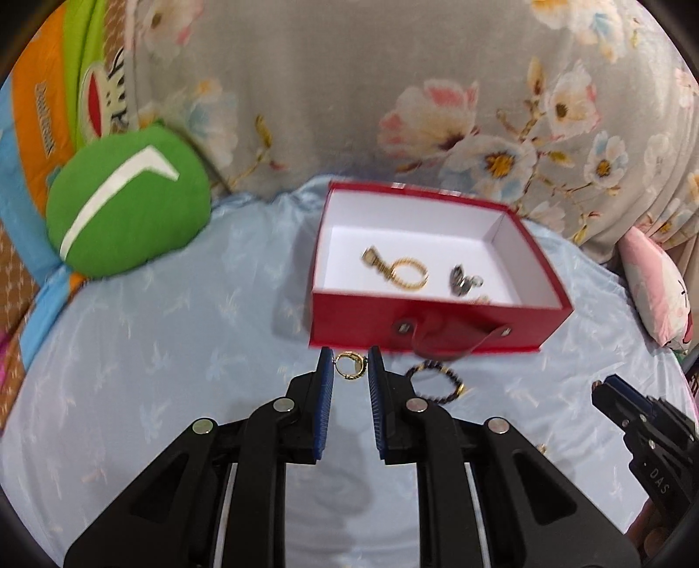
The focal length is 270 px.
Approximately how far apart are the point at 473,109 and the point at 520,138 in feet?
0.396

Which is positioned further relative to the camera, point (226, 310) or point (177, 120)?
point (177, 120)

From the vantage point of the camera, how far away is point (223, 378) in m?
0.250

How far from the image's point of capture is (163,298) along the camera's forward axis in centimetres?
32.2

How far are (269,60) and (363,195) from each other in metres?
0.297

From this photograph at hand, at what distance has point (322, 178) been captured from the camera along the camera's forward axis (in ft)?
1.612

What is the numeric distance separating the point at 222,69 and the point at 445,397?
0.598m

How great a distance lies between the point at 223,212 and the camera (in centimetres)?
51.3

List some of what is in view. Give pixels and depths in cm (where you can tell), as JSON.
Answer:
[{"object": "floral fabric wall", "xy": [437, 88], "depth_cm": 35.3}, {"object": "pink pillow", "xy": [655, 297]}, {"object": "green round cushion", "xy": [127, 218], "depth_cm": 32.7}, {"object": "small gold hoop earring", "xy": [349, 365]}, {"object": "red box", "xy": [437, 321], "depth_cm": 26.4}, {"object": "black bead bracelet", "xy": [437, 382]}]

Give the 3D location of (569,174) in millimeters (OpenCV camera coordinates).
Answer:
(504, -250, 424)

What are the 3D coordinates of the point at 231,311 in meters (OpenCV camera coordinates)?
(-0.149, 0.035, 0.317)

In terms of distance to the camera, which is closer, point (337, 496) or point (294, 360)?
point (337, 496)

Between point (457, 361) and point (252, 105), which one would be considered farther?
point (252, 105)

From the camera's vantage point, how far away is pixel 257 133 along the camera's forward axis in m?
0.431

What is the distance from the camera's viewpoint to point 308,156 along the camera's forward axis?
479 millimetres

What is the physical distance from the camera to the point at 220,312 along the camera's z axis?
12.40 inches

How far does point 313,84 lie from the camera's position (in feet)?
1.197

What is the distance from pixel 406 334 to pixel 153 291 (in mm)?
363
